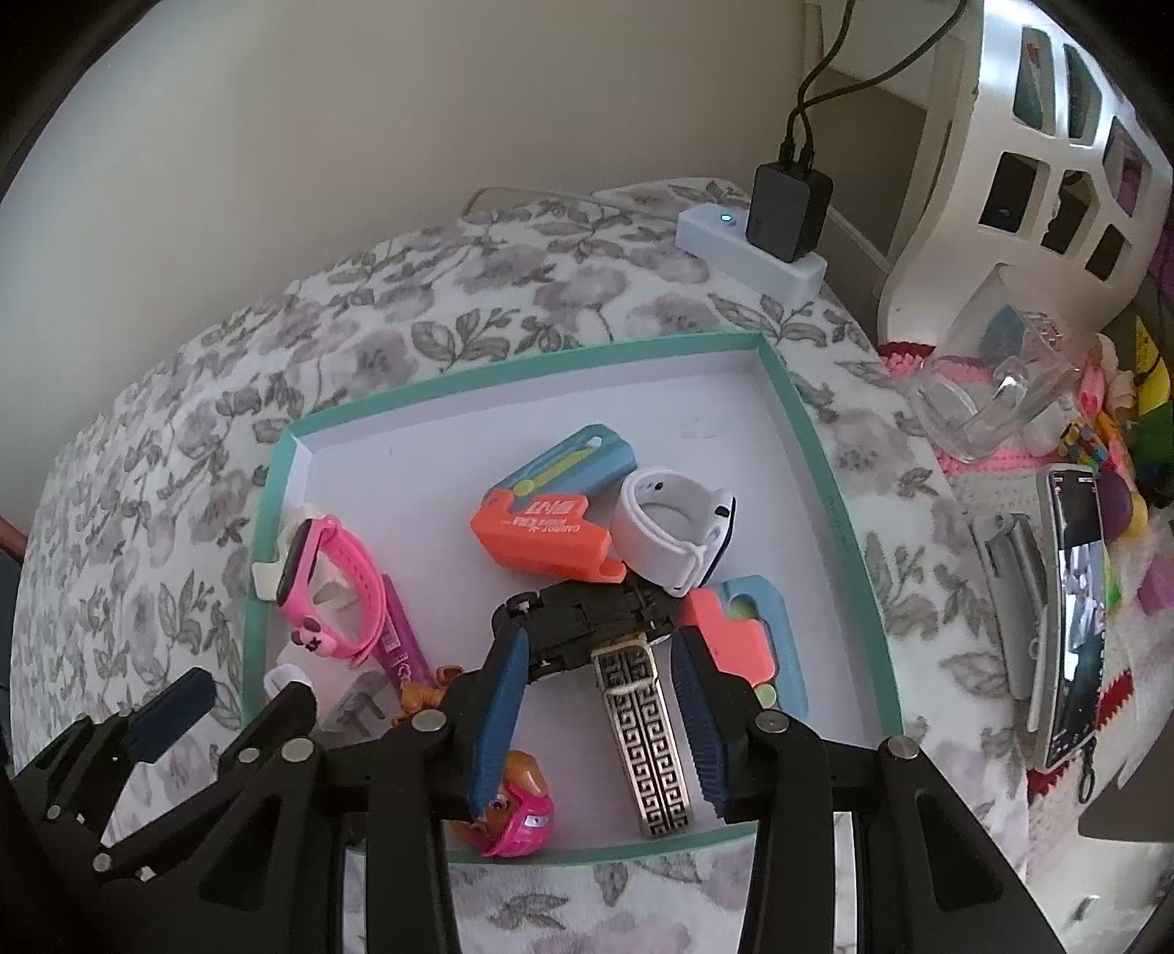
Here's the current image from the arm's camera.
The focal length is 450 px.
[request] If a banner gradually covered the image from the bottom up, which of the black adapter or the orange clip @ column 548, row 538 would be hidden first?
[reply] the orange clip
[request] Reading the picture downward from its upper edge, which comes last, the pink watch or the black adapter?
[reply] the pink watch
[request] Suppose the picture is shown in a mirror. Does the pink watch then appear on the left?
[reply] no
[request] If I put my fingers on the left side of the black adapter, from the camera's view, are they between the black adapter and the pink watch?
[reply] yes
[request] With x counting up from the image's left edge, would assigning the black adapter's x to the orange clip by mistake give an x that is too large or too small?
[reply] too large
